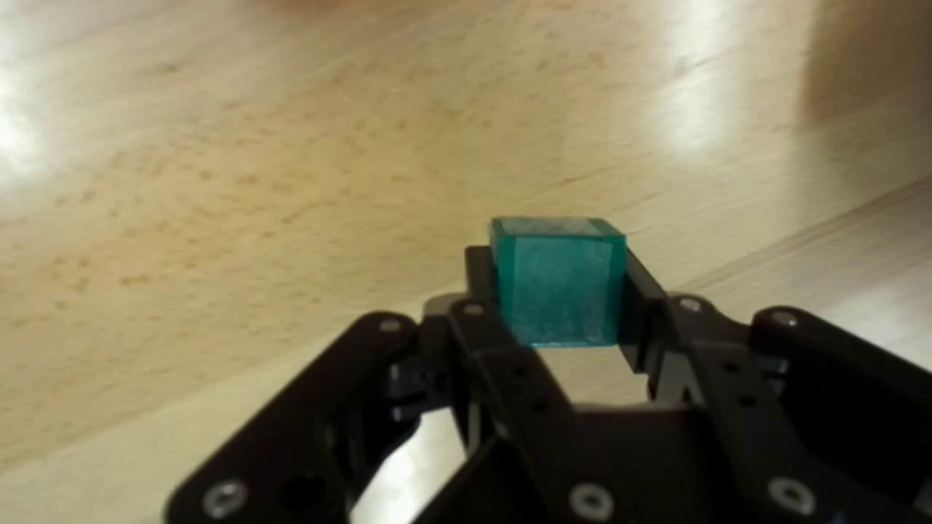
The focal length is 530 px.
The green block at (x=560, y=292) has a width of 1.3 in.
